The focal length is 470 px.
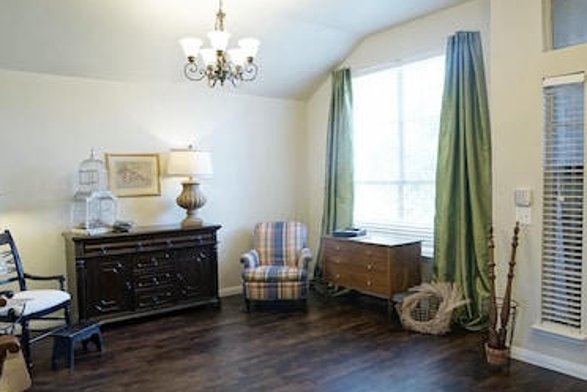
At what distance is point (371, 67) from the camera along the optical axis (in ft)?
17.5

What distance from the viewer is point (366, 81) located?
5.49 metres

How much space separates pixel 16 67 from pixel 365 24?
3.39 metres

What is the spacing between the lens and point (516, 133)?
3431 mm

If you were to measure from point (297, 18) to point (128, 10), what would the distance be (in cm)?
156

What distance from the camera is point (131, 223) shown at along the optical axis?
489 centimetres

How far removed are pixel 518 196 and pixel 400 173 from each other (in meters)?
1.86

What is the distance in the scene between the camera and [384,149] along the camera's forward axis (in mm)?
5355

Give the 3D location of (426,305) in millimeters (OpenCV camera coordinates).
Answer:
(1283, 1048, 4335)

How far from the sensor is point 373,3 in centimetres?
443

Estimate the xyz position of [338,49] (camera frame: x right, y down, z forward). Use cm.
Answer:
(54, -170, 546)

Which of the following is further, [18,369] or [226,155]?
[226,155]

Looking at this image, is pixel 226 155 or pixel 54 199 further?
pixel 226 155

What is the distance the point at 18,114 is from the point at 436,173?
13.2 ft

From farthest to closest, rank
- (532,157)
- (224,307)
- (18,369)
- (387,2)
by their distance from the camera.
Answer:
(224,307) → (387,2) → (532,157) → (18,369)

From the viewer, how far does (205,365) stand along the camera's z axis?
3.60 m

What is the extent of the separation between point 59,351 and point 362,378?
7.68ft

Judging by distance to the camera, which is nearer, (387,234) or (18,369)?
(18,369)

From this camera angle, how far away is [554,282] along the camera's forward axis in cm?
324

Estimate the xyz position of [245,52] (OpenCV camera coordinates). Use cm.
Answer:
(-35, -108, 360)

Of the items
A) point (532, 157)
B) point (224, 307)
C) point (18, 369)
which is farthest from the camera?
point (224, 307)

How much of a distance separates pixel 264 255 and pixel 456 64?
2.93 m

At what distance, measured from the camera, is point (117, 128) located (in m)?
5.03
